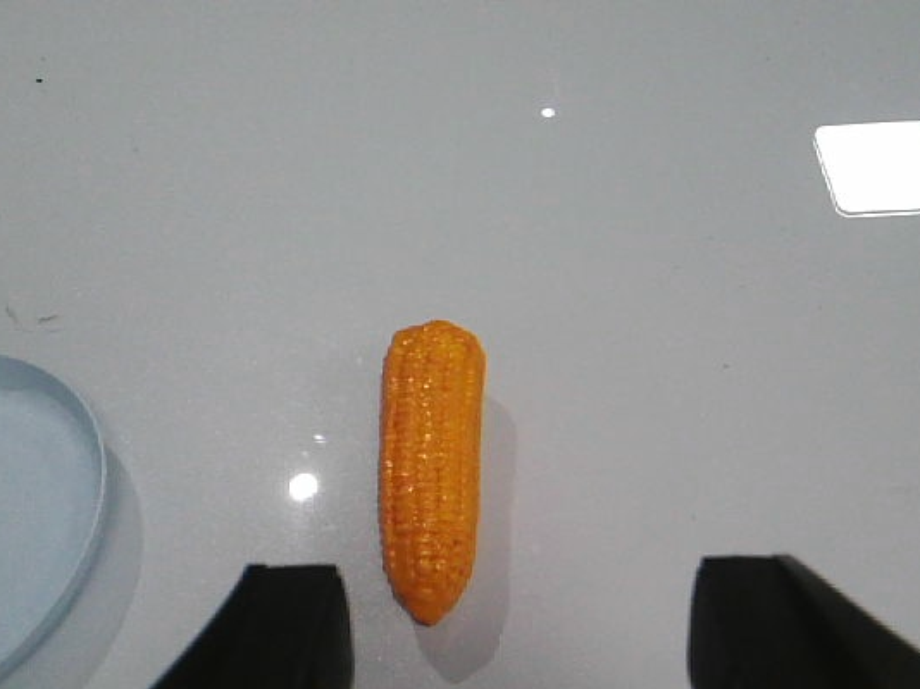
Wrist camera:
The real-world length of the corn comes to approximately 13 centimetres.
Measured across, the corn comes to 4 centimetres.
